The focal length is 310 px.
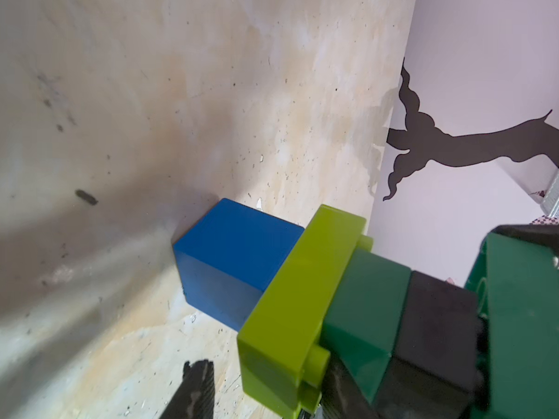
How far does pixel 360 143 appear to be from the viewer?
36.4 cm

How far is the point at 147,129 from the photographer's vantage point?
8.8 cm

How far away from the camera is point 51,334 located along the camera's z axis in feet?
0.253

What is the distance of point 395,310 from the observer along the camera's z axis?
9.3cm

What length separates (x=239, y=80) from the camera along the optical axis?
0.407ft

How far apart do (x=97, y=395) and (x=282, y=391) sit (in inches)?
2.35

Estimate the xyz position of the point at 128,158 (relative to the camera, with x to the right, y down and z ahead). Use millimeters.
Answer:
(-43, -14, 85)

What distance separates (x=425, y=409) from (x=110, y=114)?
0.110 meters

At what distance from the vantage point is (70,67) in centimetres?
6.6

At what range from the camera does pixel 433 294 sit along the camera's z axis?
0.318 feet

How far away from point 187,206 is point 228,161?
28 millimetres

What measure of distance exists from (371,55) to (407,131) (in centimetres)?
32.8

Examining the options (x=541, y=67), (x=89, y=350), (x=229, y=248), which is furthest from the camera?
(x=541, y=67)

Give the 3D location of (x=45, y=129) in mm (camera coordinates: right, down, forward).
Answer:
(-51, -16, 64)

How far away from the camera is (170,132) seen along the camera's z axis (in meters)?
0.097

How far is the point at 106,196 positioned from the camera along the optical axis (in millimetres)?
82

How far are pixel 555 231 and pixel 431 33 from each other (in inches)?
20.86

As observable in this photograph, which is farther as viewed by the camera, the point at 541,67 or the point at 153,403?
the point at 541,67

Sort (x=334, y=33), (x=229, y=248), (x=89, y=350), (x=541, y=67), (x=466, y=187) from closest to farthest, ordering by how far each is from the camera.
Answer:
(x=89, y=350) → (x=229, y=248) → (x=334, y=33) → (x=541, y=67) → (x=466, y=187)

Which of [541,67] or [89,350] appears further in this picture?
[541,67]

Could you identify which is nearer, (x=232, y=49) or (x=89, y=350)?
(x=89, y=350)

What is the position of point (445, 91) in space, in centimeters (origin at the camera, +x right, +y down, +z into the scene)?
(28.7, -19.3, 55.4)

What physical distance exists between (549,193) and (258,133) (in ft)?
1.938
